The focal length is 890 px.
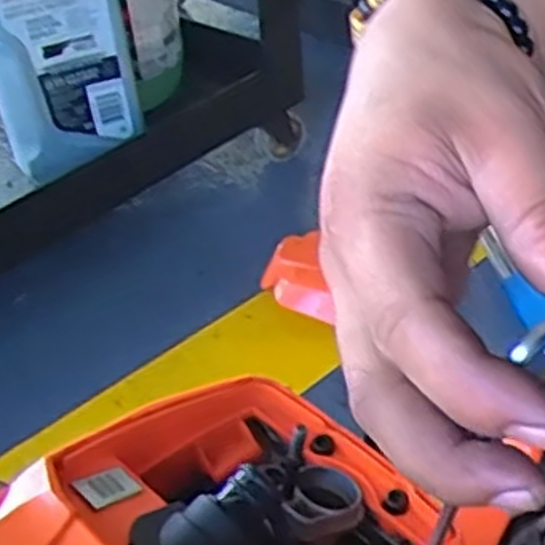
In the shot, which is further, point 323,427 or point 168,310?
point 168,310

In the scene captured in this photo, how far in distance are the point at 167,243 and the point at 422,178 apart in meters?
0.529

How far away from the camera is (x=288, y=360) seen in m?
0.657

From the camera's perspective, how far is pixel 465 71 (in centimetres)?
24.6

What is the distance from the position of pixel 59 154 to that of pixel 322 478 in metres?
0.445

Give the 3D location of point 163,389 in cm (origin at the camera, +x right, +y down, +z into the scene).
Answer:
(-7.7, 8.3, 64.4)

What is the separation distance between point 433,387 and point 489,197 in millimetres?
56

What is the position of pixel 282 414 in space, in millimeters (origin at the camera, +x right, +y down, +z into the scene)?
(4, 59, 375)

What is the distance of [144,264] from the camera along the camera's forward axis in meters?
0.740

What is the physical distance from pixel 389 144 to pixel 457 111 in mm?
21

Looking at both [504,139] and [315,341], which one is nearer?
[504,139]

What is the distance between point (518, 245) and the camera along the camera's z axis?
8.92 inches

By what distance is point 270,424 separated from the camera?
37.5 cm

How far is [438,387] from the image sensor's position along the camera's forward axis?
209 mm

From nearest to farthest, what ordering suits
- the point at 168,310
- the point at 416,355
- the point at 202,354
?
the point at 416,355 < the point at 202,354 < the point at 168,310

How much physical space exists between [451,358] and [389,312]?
0.063ft

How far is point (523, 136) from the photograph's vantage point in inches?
9.23

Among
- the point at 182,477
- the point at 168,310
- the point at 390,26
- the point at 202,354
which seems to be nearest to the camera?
the point at 390,26

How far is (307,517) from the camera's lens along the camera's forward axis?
12.66 inches

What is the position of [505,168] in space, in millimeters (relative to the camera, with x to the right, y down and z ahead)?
(61, -27, 231)

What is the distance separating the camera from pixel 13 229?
625mm

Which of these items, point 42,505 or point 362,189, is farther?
point 42,505

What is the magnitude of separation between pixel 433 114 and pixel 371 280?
0.051 m
